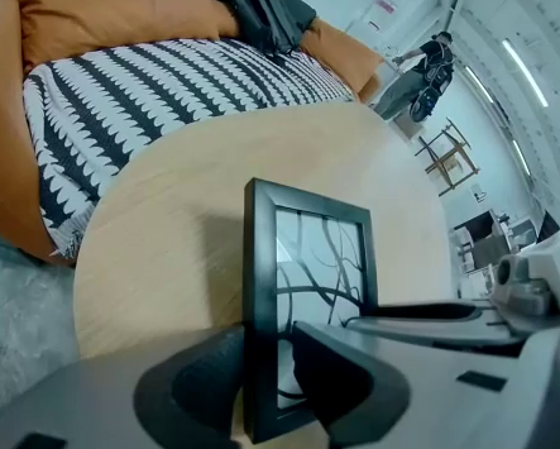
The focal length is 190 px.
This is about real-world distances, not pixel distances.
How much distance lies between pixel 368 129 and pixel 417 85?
94.75 inches

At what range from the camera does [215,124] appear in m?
0.174

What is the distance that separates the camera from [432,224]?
41.7 centimetres

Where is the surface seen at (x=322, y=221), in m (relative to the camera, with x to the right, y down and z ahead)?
(0.030, -0.002, 0.130)

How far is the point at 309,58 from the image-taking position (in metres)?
0.852

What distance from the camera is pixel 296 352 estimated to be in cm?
9.4

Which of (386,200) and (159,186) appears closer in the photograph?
(159,186)

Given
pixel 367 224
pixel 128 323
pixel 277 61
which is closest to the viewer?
pixel 128 323

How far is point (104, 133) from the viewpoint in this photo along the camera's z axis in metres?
0.185

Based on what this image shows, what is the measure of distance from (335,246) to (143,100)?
345 mm

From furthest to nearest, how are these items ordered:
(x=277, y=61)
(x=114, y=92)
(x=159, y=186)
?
(x=277, y=61) → (x=114, y=92) → (x=159, y=186)

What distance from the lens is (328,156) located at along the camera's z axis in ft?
0.855

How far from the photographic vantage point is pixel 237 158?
169 mm

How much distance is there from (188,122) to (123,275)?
0.915 feet

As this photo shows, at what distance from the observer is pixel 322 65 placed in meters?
0.918

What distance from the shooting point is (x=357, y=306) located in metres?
0.128

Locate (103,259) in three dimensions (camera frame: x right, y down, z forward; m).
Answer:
(-0.101, 0.020, 0.083)

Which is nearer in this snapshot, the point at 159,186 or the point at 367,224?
the point at 159,186

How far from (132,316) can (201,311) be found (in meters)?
0.040

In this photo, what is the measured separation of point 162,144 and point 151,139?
0.146 metres

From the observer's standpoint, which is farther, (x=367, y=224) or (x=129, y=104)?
(x=129, y=104)

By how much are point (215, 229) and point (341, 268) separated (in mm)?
93

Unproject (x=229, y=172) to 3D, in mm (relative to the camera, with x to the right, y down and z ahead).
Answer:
(-43, -45, 157)
